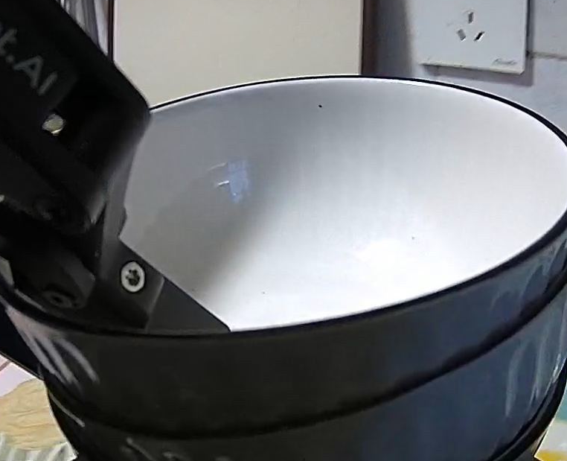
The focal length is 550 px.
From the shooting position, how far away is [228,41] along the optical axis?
0.460 m

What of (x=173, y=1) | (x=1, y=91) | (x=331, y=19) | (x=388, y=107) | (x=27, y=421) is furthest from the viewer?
(x=173, y=1)

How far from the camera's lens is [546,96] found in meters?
0.384

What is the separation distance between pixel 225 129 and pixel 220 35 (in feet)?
1.150

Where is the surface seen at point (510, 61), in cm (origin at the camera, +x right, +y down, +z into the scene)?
(16.8, -13.2, 38.2)

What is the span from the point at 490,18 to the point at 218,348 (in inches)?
15.65

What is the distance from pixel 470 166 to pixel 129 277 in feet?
0.268

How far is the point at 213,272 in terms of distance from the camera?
0.142 m

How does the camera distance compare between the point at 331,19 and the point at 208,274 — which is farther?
the point at 331,19

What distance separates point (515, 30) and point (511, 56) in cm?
2.1

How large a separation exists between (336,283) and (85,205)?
87 millimetres

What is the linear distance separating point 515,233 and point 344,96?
0.057 m

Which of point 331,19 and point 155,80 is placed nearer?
point 331,19

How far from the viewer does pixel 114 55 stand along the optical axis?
1.727ft

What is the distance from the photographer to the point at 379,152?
14.1 centimetres

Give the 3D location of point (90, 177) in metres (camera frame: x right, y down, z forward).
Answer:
(-0.023, -0.007, 0.063)

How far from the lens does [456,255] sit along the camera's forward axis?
0.129 m

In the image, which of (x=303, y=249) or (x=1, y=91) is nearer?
(x=1, y=91)

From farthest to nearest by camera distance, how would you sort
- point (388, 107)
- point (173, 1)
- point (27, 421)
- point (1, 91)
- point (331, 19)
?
point (173, 1) > point (331, 19) > point (27, 421) > point (388, 107) > point (1, 91)

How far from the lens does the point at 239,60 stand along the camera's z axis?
46.0 cm

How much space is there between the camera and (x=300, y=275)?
0.470 feet

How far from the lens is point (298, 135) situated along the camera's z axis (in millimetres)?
147

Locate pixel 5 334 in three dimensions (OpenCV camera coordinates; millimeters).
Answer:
(-65, 22, 116)
